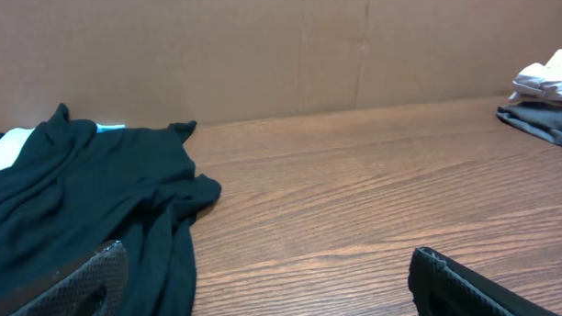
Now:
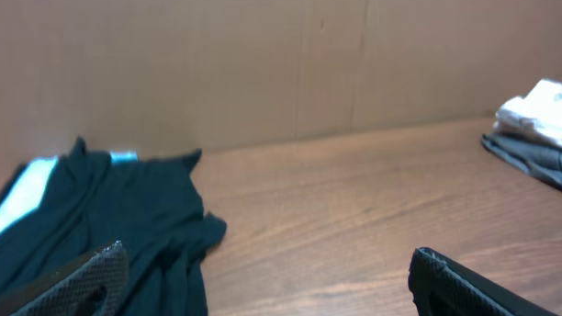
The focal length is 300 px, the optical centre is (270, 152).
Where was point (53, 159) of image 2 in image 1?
[32, 128]
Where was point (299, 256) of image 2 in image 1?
[304, 219]
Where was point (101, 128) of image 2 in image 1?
[87, 93]
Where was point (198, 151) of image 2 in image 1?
[193, 123]
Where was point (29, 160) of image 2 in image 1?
[7, 130]
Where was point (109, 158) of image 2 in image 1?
[95, 127]
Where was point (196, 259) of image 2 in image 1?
[185, 219]
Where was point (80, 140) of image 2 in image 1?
[62, 107]
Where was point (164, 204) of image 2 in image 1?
[152, 167]
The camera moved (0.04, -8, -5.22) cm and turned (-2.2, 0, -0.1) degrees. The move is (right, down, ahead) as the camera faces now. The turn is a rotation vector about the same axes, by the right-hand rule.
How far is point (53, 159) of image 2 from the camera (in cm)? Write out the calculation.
In image 1: (32, 128)
Lens distortion: small
Without the rotation = (32, 128) rotated by (2.2, 0, 0.1) degrees = (31, 116)
Parallax in y = 116 - 159 = -43 px
Pixels from centre = 116 - 152 = -36 px
Depth = (focal length · move down - pixels from centre · move ahead) / parallax = (300 · (-8) - (-36) · (-5.22)) / (-43) = (-2400 - 187.92) / (-43) = -2587.92 / (-43) = 60.2 cm
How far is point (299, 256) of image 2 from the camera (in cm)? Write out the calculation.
In image 1: (304, 219)
Lens distortion: small
Without the rotation = (304, 219) rotated by (2.2, 0, 0.1) degrees = (304, 207)
Parallax in y = 207 - 256 = -49 px
Pixels from centre = 207 - 152 = 55 px
Depth = (focal length · move down - pixels from centre · move ahead) / parallax = (300 · (-8) - 55 · (-5.22)) / (-49) = (-2400 - (-287.1)) / (-49) = -2112.9 / (-49) = 43.1 cm
